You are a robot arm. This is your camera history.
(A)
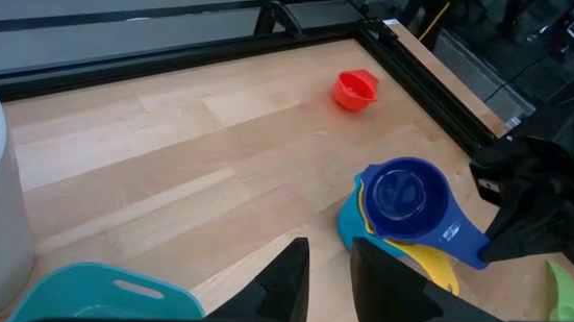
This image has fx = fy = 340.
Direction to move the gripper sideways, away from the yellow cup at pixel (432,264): left.
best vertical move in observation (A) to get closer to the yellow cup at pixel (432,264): down
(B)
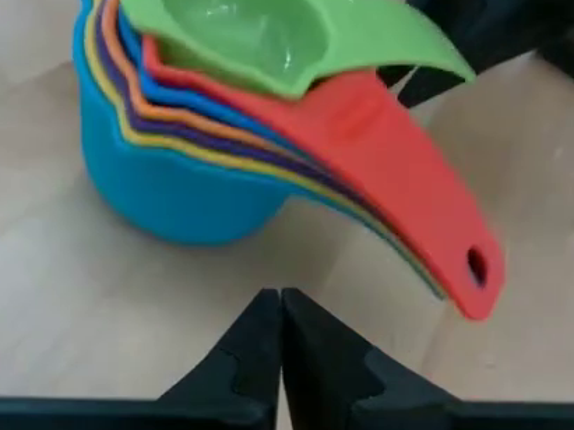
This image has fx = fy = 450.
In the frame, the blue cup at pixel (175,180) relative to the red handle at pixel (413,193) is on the left.
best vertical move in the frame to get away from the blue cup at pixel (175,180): down
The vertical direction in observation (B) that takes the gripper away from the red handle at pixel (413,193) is down.
